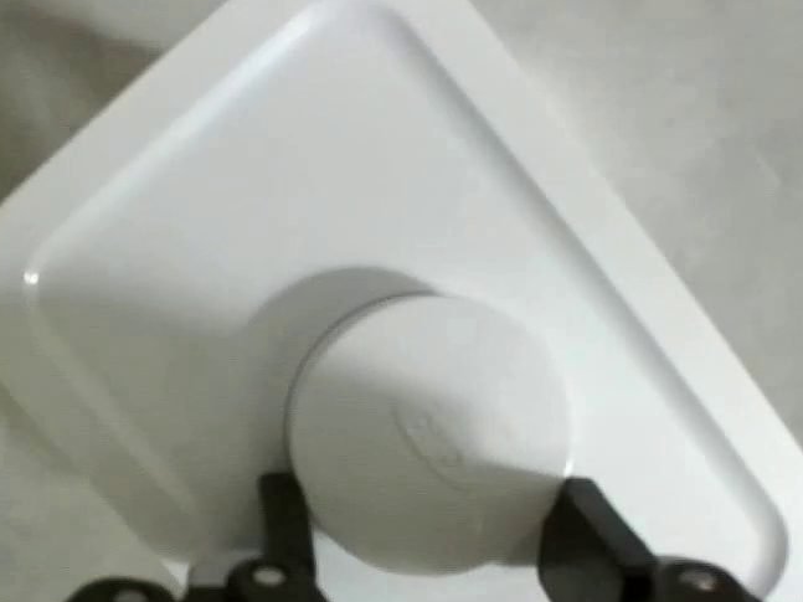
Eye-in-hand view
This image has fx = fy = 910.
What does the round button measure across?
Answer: That'd be about 51 mm.
